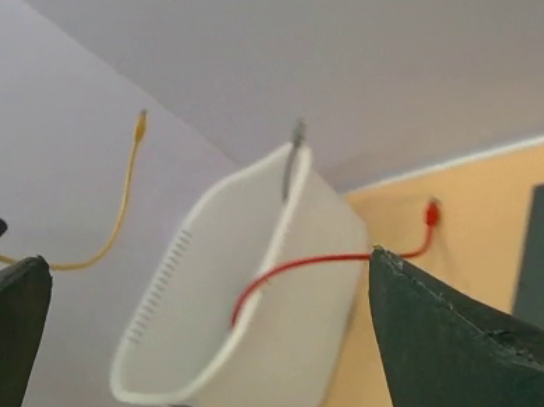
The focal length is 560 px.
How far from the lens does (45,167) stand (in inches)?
28.87

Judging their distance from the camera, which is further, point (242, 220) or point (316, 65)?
point (242, 220)

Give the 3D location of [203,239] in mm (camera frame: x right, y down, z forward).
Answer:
(-102, 54, 815)

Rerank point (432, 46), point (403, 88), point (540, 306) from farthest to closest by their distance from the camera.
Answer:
point (403, 88)
point (432, 46)
point (540, 306)

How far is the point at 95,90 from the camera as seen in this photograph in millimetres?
790

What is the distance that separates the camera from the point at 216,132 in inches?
32.56

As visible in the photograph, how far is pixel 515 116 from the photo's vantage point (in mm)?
579

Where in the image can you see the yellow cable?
(123,206)

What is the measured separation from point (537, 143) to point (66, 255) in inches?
22.97

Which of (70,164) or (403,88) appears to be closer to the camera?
(403,88)

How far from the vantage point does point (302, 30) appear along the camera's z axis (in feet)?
1.93

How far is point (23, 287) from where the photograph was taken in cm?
12.7

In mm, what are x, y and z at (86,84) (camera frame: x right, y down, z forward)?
(-271, -173, 783)

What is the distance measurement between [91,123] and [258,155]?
0.815ft

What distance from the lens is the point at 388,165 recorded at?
73.0 cm

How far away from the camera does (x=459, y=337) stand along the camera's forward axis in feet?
0.31

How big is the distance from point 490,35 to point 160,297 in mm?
517

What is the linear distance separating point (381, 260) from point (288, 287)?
42.6 centimetres
